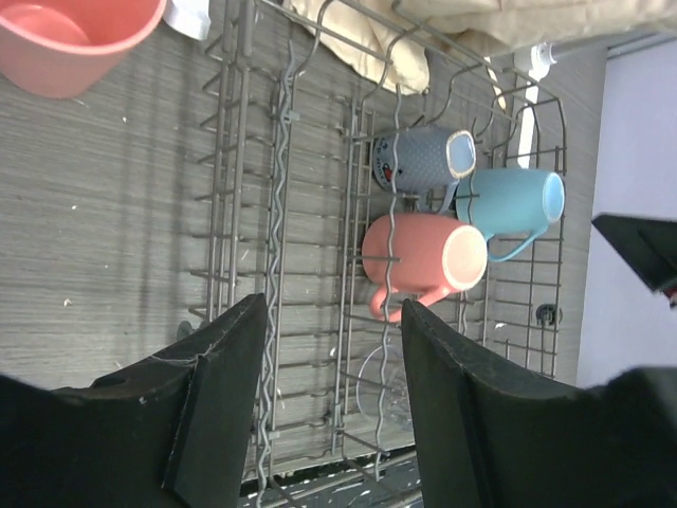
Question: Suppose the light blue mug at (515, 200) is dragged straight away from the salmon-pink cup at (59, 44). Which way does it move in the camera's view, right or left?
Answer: right

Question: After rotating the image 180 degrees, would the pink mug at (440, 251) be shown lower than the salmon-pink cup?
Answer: no

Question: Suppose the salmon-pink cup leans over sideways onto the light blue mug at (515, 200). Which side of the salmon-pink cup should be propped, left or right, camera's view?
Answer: right

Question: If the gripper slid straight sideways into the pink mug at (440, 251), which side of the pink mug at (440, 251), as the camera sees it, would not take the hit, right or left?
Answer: right

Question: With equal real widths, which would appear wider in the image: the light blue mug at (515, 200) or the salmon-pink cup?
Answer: the salmon-pink cup

